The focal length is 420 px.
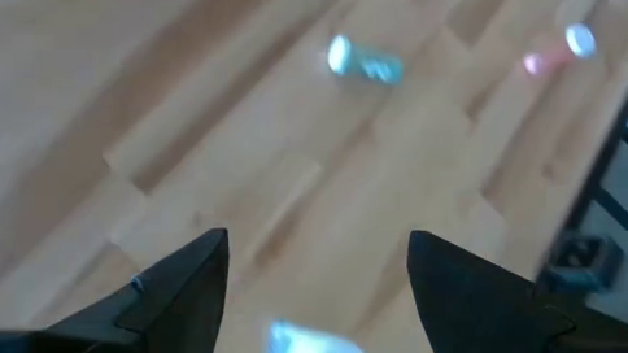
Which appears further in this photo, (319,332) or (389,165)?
(389,165)

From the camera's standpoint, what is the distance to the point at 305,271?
13.60 inches

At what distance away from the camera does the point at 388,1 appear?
420mm

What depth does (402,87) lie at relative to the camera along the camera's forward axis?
407mm

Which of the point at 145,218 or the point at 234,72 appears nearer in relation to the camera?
the point at 145,218

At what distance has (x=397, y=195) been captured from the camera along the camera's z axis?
15.23 inches

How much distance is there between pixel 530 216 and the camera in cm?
43.2

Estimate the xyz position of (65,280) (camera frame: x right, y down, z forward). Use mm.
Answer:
(-174, 73, 282)

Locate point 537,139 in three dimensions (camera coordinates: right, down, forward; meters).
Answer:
(0.235, -0.039, 0.455)

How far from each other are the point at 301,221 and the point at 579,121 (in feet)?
1.135

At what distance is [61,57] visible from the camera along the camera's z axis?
30.5cm

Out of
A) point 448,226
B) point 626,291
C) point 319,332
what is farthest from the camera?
point 626,291

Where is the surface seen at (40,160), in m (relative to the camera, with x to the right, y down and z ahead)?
(-0.197, -0.012, 0.289)

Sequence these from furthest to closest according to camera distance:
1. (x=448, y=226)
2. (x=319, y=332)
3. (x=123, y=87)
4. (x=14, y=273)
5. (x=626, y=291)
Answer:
(x=626, y=291) → (x=448, y=226) → (x=319, y=332) → (x=123, y=87) → (x=14, y=273)

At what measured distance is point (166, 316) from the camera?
0.205ft

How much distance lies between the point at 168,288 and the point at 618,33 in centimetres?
64.4

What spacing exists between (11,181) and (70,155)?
0.042m

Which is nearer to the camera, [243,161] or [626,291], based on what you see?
[243,161]

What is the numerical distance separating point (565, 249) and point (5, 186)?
0.470 m

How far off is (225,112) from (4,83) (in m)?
0.161

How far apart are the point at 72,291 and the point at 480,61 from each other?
1.412 ft

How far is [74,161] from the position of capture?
0.297 metres

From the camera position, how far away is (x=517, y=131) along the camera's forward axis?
0.447 m
